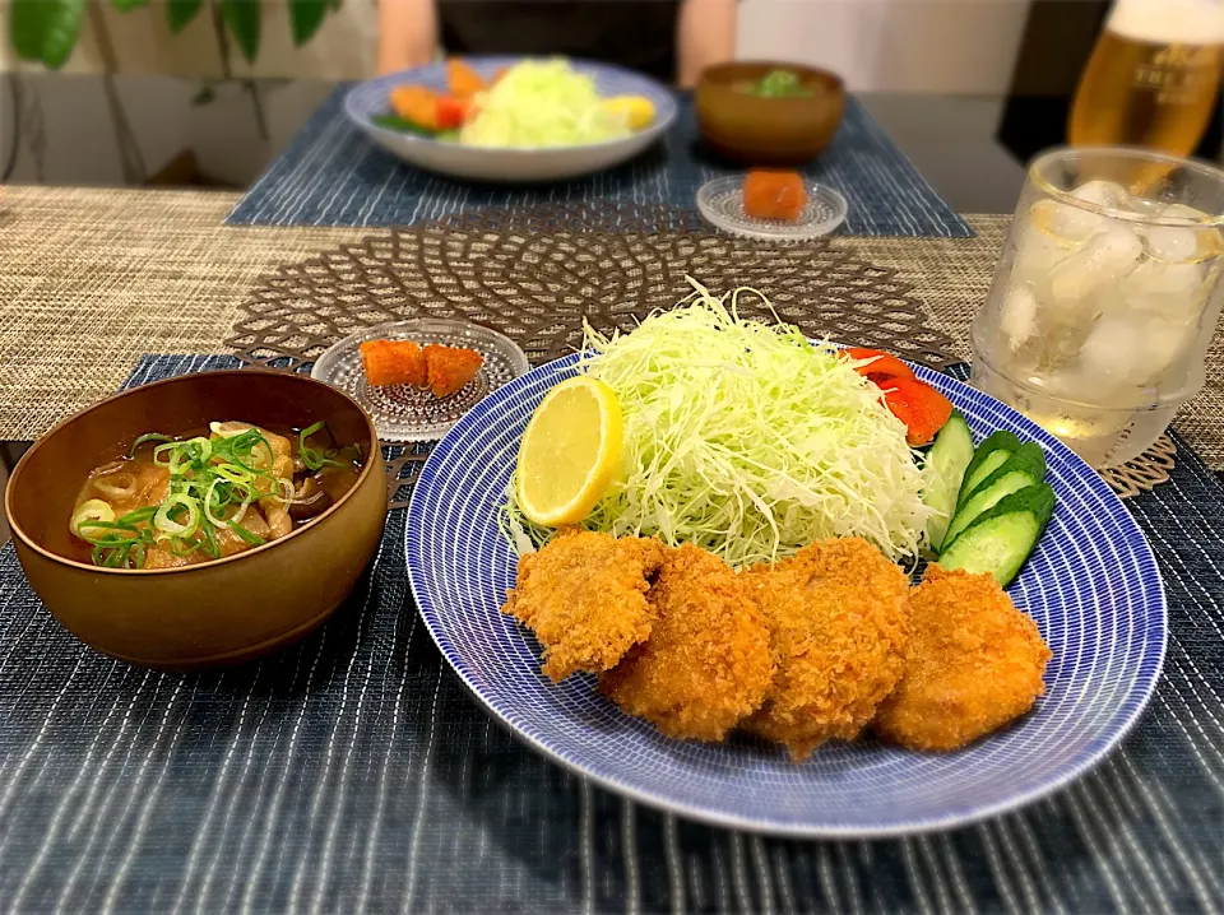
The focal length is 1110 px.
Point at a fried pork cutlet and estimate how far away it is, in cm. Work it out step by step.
Location: (829, 640)
Edge pixels: (803, 757), (852, 538)
Size in pixels = √((852 − 803)² + (757 − 538)²) = 224 px
Actual size ≈ 6.4 cm
Depth = focal length × actual size ÷ size in pixels = 1110 × 6.4 ÷ 224 = 31.7 cm
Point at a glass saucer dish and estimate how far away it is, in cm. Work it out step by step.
Location: (420, 402)
Edge pixels: (310, 376), (527, 363)
Size in pixels = √((527 − 310)² + (376 − 363)²) = 217 px
Actual size ≈ 8.9 cm
Depth = focal length × actual size ÷ size in pixels = 1110 × 8.9 ÷ 217 = 45.5 cm
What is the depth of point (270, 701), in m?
0.33
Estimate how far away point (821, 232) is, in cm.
61.2
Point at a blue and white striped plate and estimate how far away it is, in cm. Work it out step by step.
Location: (747, 775)
Edge pixels: (421, 612), (1150, 693)
Size in pixels = √((1150 − 421)² + (693 − 612)²) = 733 px
Actual size ≈ 20.7 cm
Depth = focal length × actual size ÷ size in pixels = 1110 × 20.7 ÷ 733 = 31.3 cm
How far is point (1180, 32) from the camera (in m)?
0.61
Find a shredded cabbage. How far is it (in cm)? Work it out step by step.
Location: (745, 440)
Edge pixels: (580, 367), (921, 486)
Size in pixels = √((921 − 580)² + (486 − 367)²) = 361 px
Actual size ≈ 12.8 cm
Depth = focal length × actual size ÷ size in pixels = 1110 × 12.8 ÷ 361 = 39.4 cm
